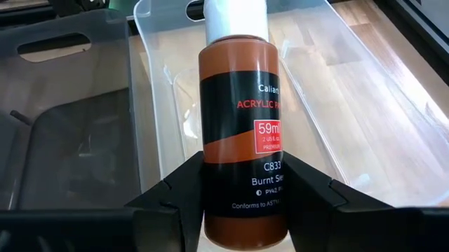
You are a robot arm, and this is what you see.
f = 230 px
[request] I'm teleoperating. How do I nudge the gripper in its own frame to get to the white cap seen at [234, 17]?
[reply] Left 0.006 m / up 0.064 m / forward 0.003 m.
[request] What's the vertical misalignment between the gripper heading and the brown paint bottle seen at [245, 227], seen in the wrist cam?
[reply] Down 0.008 m.
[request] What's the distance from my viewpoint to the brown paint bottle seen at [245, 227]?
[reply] Approximately 0.081 m.
